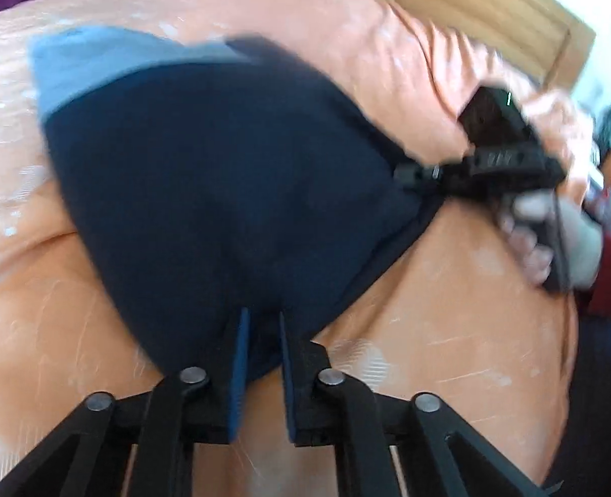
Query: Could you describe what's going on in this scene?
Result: A dark piece of folded cloth with a light blue edge lies on a shiny, peach-coloured sheet. Black gripper jaws reach in from the bottom, and a hand on the right holds another black gripping tool at the cloth's edge. A wooden edge shows in the blurry background.
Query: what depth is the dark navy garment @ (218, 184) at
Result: approx. 0.160 m
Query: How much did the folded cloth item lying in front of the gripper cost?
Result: The photo doesn't show its price, so I can't tell.
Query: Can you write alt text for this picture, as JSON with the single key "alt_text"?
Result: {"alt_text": "Two black grippers at a dark folded cloth on a shiny peach sheet, one of them held by a hand."}
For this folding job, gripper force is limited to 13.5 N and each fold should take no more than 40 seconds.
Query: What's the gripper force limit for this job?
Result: 13.5 N
